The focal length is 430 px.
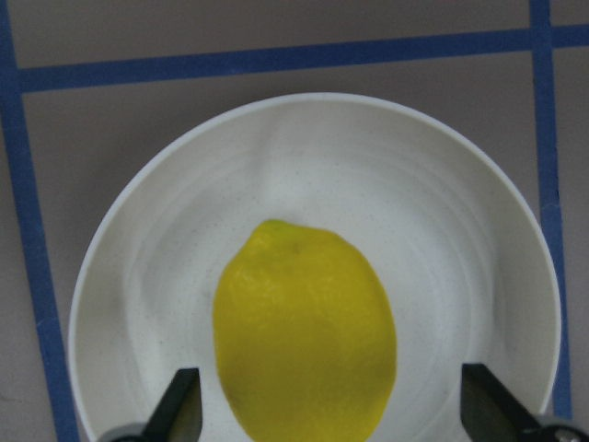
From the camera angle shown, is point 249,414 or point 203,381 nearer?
point 249,414

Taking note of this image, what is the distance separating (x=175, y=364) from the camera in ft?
0.62

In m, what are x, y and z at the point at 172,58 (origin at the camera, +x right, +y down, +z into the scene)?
(-0.052, -0.069, 0.181)

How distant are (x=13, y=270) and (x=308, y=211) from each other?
130 millimetres

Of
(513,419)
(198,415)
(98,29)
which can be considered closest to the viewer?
(513,419)

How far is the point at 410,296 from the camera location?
0.644 feet

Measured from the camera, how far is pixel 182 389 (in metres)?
0.13

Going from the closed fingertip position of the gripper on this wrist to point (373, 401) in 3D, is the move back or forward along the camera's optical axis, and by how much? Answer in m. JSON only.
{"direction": "back", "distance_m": 0.020}

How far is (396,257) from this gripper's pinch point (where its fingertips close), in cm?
6.3

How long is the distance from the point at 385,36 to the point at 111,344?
175mm

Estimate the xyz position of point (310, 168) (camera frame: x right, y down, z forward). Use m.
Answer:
(0.006, -0.023, 0.186)

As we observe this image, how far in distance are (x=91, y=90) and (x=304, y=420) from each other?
154 mm

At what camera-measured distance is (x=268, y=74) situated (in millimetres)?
185

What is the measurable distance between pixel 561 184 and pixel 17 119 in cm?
24.4

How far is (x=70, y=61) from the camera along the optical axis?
0.18 metres

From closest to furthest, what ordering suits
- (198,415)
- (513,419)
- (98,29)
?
1. (513,419)
2. (198,415)
3. (98,29)

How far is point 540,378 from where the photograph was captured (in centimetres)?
18.2

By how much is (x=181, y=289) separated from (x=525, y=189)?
163 mm

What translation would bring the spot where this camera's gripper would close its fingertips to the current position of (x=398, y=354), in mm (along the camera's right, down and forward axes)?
(36, 4, 38)

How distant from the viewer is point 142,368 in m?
0.18

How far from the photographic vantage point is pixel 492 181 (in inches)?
6.91

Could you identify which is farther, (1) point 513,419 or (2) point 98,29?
(2) point 98,29

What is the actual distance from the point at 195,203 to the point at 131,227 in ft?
0.09

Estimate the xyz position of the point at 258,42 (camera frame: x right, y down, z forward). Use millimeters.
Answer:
(-16, -76, 183)

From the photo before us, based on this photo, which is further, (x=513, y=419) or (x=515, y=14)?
(x=515, y=14)

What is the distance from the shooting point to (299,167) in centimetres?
18.5

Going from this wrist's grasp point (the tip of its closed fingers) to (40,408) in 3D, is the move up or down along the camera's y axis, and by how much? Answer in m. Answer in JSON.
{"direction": "down", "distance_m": 0.027}
